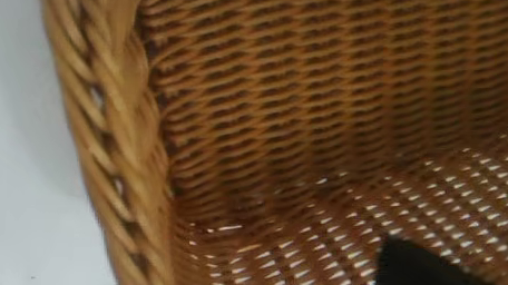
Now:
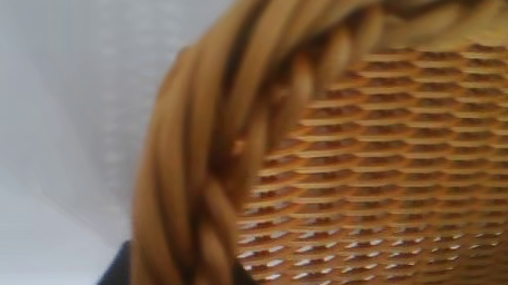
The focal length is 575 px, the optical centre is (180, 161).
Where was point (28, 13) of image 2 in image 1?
out of view
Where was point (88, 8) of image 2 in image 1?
out of view
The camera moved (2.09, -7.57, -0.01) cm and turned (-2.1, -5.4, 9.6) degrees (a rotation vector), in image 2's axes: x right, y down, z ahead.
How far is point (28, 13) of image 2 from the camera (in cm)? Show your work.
Match in image 1: out of view, so can't triangulate
Depth by eye ≈ 19.3 cm
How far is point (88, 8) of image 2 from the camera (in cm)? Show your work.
Match in image 1: out of view, so can't triangulate
Depth by eye ≈ 19.9 cm
